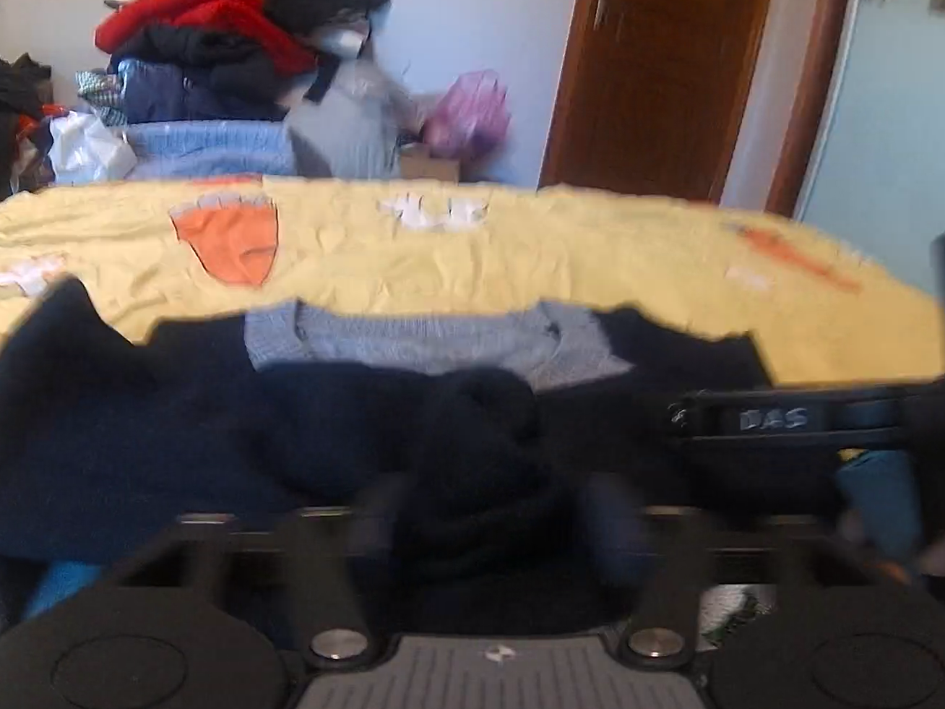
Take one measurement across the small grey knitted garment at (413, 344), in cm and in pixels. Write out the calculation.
Actual span ≈ 19.8 cm
Edges: (245, 343), (609, 346)
Span in the image = √((609 − 245)² + (346 − 343)²) = 364 px
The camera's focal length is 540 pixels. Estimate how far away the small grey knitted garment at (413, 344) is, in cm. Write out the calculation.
Distance = focal length × actual span / span in the image = 540 × 19.8 / 364 = 29.4 cm
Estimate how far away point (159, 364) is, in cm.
21.3
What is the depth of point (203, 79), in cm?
112.2
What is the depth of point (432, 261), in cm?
36.9
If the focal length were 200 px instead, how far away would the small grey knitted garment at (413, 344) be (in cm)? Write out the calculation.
Distance = focal length × actual span / span in the image = 200 × 19.8 / 364 = 10.9 cm
